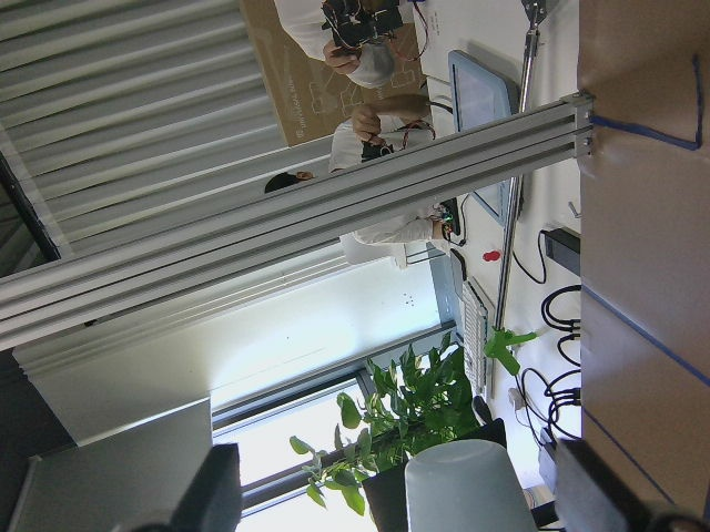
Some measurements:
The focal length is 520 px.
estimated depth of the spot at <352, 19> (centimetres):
113.0
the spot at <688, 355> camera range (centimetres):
55.4
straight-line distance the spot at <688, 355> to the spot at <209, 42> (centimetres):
313.7
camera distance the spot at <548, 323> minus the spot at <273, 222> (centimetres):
33.0
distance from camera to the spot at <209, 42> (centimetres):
306.0
